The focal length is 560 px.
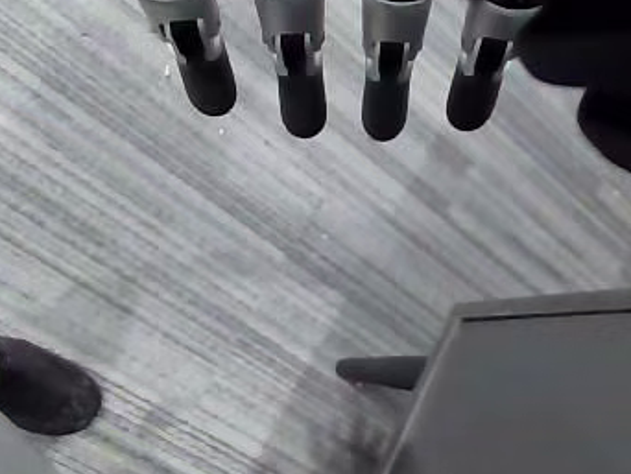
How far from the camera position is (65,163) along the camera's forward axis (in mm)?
558

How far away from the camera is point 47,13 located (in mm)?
560

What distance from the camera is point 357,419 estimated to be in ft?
2.08

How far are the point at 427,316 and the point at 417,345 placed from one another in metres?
0.04

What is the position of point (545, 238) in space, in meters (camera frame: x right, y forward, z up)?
(0.318, 0.735, -0.003)

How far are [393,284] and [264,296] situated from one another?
5.99 inches

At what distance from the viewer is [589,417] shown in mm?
269

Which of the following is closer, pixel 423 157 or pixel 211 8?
pixel 211 8

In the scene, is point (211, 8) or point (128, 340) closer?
point (211, 8)

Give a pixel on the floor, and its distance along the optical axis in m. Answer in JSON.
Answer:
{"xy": [28, 196], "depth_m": 0.548}

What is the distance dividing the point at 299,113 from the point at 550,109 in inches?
26.48

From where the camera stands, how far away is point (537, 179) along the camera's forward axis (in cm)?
73.6

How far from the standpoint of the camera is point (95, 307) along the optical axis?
55.9cm

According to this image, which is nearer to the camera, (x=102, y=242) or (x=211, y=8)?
(x=211, y=8)

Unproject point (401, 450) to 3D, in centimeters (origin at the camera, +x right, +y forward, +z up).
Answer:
(6.2, 40.1, -15.3)

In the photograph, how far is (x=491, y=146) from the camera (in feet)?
2.33

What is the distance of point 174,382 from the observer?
1.892 feet

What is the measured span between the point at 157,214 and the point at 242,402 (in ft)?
0.68
